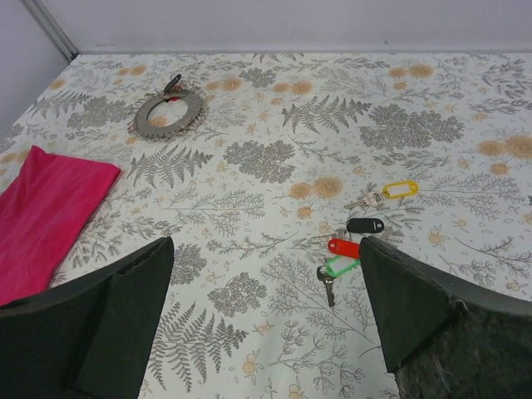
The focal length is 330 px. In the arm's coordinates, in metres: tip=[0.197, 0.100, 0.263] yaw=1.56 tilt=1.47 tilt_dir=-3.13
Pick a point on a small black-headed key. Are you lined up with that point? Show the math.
Small black-headed key: at (322, 274)
Where the gripper would land if it went straight down: (312, 348)
Offset right in the picture ~ 0.017 m
Offset up in the picture ~ 0.085 m
Picture right, in the arm's axes = (cos(yaw), sin(yaw)) = (cos(1.56), sin(1.56)) = (0.011, 1.000)
Picture up, in the arm's axes = (-sin(yaw), cos(yaw)) = (-1.000, 0.011)
Move = offset right * picture right + offset up * picture up = 0.017 * (0.011, 1.000) + 0.085 * (-1.000, 0.011) = (-0.085, 0.018) m
New position = tip + move = (0.197, 0.100) + (-0.085, 0.018) = (0.112, 0.118) m
Distance to move = sqrt((-0.085)**2 + 0.018**2) = 0.087 m
Lined up (within 0.02 m)? 0.087 >= 0.02, so no
